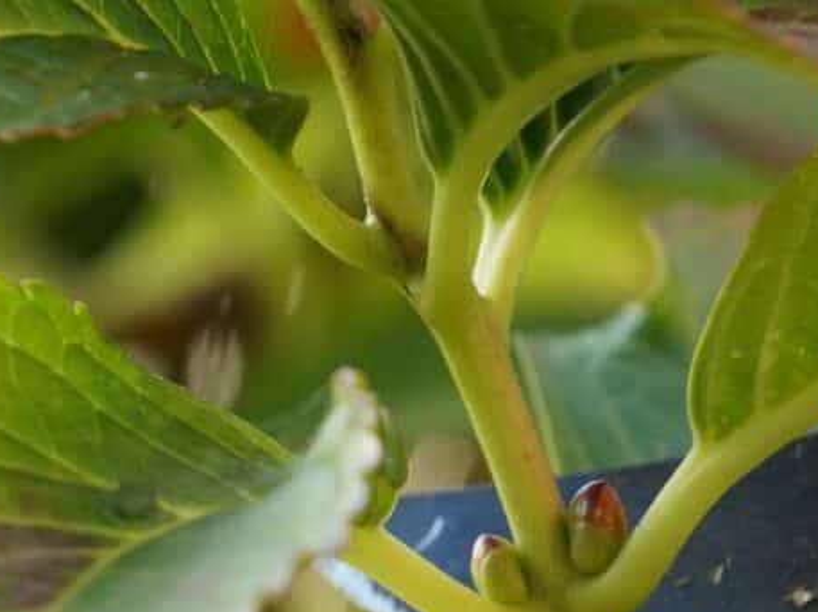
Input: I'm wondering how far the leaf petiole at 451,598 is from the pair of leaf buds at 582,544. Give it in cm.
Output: approximately 1.0 centimetres
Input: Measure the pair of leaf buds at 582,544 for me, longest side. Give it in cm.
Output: approximately 1.2 centimetres
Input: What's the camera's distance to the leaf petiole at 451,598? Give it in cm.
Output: approximately 23.4 centimetres
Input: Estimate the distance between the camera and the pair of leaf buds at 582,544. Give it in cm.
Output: approximately 23.7 centimetres
